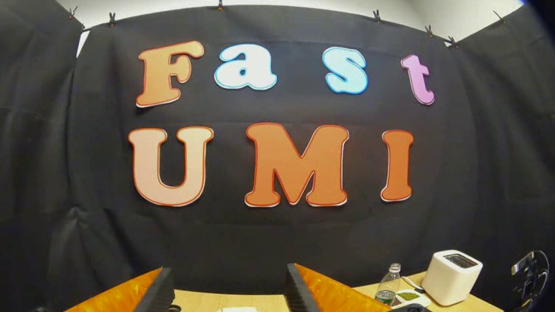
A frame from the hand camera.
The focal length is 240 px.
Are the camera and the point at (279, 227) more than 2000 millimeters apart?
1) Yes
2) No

2

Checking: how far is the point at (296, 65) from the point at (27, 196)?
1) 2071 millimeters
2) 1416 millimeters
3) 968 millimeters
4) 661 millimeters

3

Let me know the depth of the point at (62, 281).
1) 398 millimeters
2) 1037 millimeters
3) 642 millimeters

1

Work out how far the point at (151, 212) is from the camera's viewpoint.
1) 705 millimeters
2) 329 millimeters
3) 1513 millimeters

1

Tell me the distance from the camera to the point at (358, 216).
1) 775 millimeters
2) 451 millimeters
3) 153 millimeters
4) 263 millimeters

1

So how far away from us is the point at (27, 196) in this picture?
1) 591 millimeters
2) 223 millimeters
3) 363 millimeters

3

